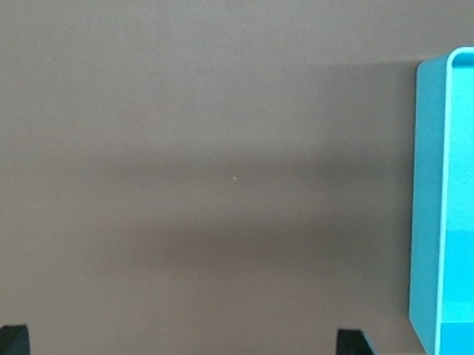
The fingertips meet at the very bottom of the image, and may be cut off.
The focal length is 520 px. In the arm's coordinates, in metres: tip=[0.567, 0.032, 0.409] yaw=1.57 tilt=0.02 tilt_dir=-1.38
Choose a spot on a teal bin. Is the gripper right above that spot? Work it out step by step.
Teal bin: pixel (426, 205)
Going straight down, the gripper lands at: (217, 162)
Error right in the picture ≈ 0.213 m
Error up in the picture ≈ -0.040 m
Picture right, in the arm's axes = (cos(yaw), sin(yaw)) = (cos(1.57), sin(1.57)) = (0.001, 1.000)
Picture up, in the arm's axes = (-sin(yaw), cos(yaw)) = (-1.000, 0.001)
Move = error right · picture right + error up · picture up = 0.213 · (0.001, 1.000) + (-0.040) · (-1.000, 0.001) = (0.040, 0.213) m
Target = tip + move = (0.567, 0.032) + (0.040, 0.213) = (0.607, 0.245) m
Length of the move = √(0.040² + 0.213²) = 0.217 m
Lined up (within 0.02 m)? 0.217 ≥ 0.02, so no
